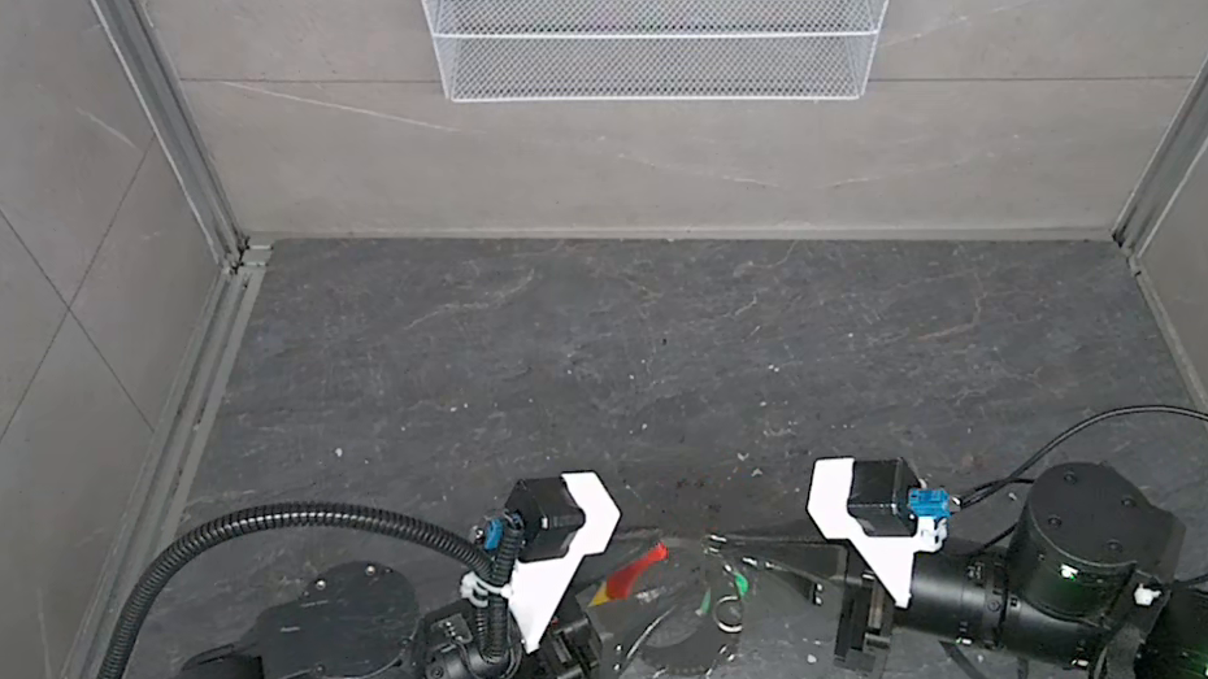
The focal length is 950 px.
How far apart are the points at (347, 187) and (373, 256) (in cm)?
9.2
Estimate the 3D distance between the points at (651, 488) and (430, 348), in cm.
32.1
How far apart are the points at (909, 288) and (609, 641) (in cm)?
80.4
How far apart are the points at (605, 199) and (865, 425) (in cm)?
44.1
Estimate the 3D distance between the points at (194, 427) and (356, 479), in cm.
22.2
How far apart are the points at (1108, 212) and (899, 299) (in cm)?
33.0
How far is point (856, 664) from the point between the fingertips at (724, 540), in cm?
10.0
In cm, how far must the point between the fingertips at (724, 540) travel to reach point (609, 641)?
10.6
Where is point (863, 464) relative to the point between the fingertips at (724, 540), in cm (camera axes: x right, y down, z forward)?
6.0, -6.0, -9.6
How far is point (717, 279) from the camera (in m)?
1.186
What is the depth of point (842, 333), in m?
1.132
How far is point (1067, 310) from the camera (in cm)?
116.2
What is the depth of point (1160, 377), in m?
1.097
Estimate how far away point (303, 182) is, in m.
1.199
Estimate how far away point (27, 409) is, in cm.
85.9
